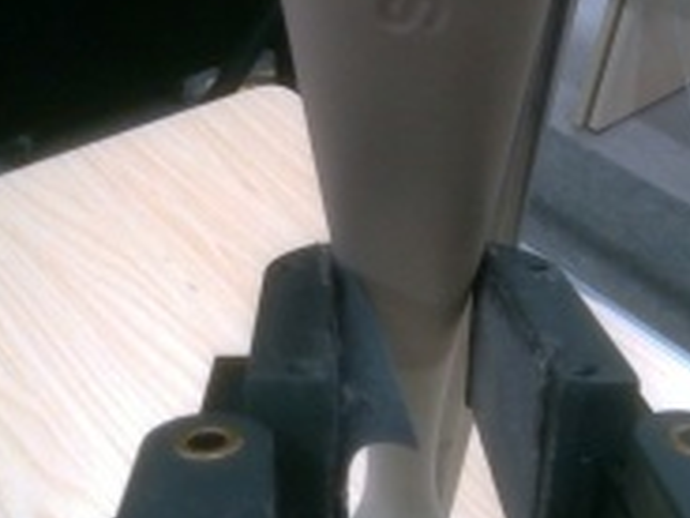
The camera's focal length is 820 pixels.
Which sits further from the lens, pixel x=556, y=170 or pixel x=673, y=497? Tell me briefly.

When pixel x=673, y=497 and pixel x=556, y=170 are compared by camera distance, the farther is pixel x=556, y=170.

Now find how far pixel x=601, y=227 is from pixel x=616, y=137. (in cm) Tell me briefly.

The vector from pixel x=616, y=137 to pixel x=601, y=227 has a length of 39.1 cm.

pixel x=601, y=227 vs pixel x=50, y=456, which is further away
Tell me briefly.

Between pixel x=601, y=227 and pixel x=50, y=456, the object deeper in the scene is pixel x=601, y=227.

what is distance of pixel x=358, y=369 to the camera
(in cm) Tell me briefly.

Pixel x=358, y=369 has a depth from the camera of 9.0 cm.

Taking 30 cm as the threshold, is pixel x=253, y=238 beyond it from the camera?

yes

